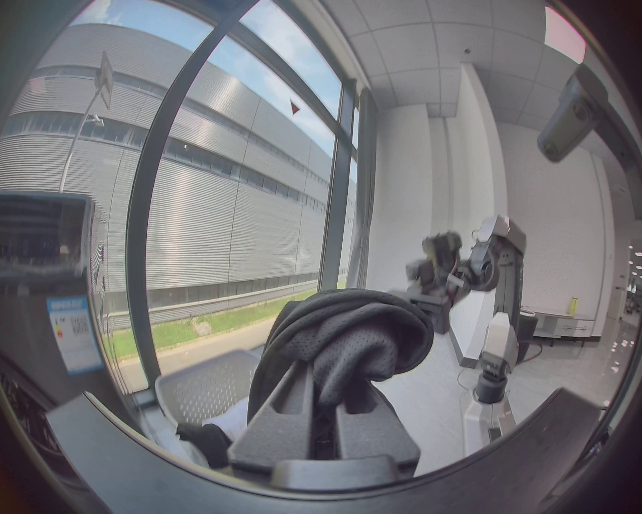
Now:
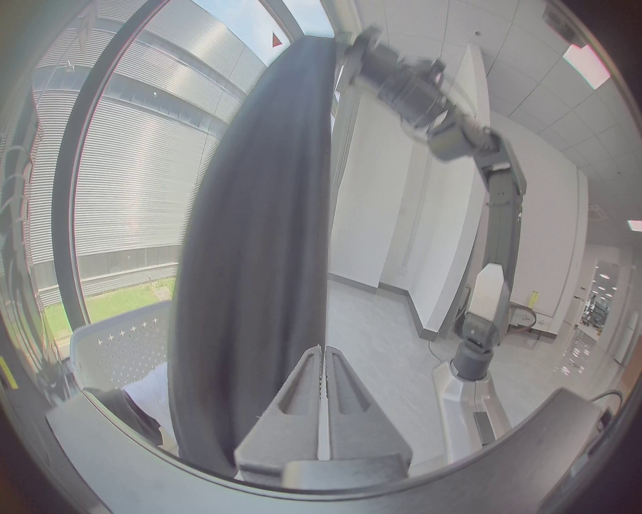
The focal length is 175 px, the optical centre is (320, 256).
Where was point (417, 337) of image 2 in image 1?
[458, 366]
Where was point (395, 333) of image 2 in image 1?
[435, 364]
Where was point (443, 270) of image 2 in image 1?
[477, 298]
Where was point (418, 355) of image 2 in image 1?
[458, 384]
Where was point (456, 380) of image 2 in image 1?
[477, 404]
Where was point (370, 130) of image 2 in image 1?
[390, 168]
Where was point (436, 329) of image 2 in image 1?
[476, 357]
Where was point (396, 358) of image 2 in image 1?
[437, 389]
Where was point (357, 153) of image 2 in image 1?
[382, 193]
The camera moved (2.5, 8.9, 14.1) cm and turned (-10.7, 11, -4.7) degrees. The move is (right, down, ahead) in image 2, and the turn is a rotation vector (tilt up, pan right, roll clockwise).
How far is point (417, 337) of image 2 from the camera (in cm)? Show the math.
Match in image 1: (458, 366)
Lens distortion: too large to triangulate
Depth by eye ≈ 126.2 cm
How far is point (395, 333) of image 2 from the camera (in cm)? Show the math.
Match in image 1: (435, 364)
Lens distortion: too large to triangulate
Depth by eye ≈ 127.0 cm
